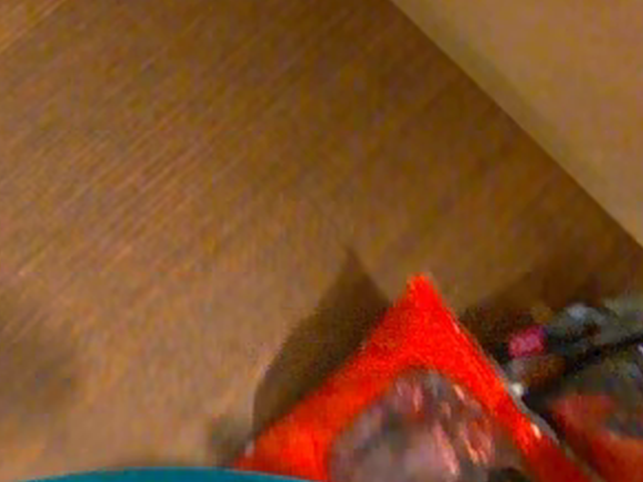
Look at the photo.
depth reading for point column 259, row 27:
33.6 cm.
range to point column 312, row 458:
27.5 cm.
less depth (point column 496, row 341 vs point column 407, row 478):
Point column 407, row 478.
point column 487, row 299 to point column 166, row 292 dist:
14.0 cm.
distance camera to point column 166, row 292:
29.9 cm.
